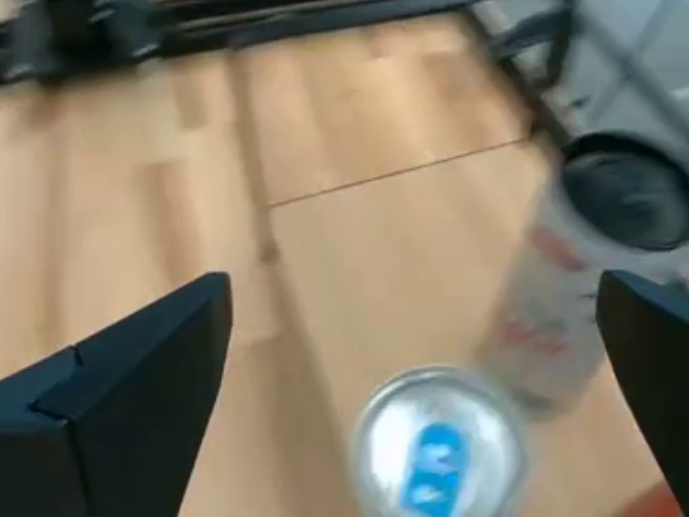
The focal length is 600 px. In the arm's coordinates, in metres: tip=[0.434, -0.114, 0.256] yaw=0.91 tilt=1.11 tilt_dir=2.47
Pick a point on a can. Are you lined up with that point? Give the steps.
Can: at (440, 446)
Spot straight below the gripper: (397, 454)
Gap right in the image ≈ 0.013 m
Gap up in the image ≈ 0.003 m
Image right, in the arm's axes = (cos(yaw), sin(yaw)) = (cos(0.91), sin(0.91)) = (0.614, 0.790)
Image up, in the arm's axes = (-sin(yaw), cos(yaw)) = (-0.790, 0.614)
Move = gap right × image right + gap up × image up = 0.013 × (0.614, 0.790) + 0.003 × (-0.790, 0.614) = (0.006, 0.012) m
New position = tip + move = (0.434, -0.114) + (0.006, 0.012) = (0.440, -0.102) m
Distance to move = √(0.006² + 0.012²) = 0.013 m
Lined up (within 0.02 m)? 0.013 < 0.02, so yes
